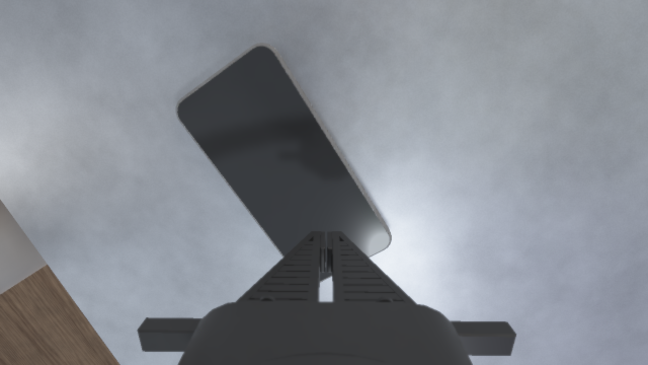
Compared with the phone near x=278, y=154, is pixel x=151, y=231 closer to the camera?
No.

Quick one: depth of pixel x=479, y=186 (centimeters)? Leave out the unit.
20.5

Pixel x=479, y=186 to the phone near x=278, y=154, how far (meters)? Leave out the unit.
0.135

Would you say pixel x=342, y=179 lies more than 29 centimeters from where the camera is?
No.

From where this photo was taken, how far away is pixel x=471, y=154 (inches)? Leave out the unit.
7.8

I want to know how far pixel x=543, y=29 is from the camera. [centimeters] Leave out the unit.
17.3

